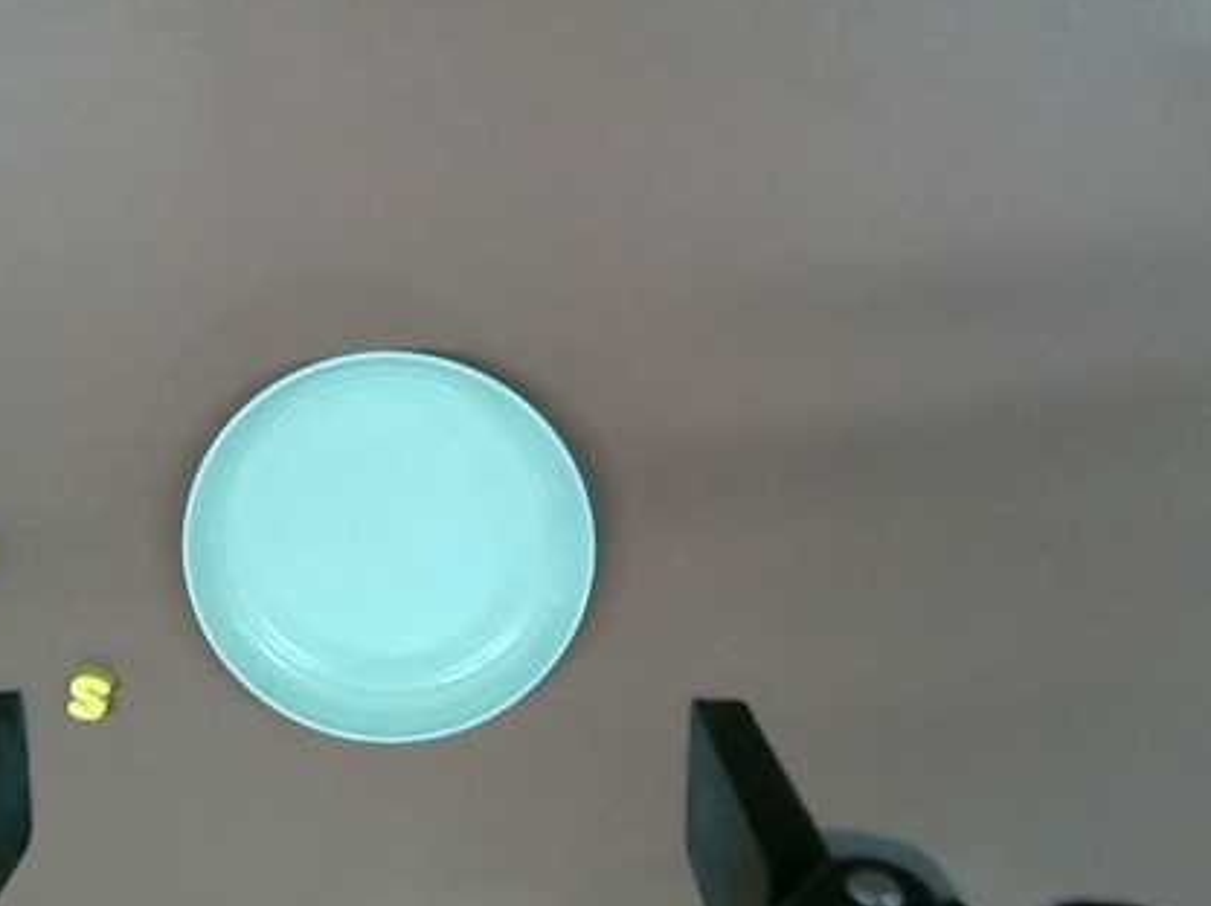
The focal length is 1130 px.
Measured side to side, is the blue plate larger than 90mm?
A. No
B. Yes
B. Yes
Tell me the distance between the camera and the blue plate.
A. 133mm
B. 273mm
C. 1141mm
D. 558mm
D. 558mm
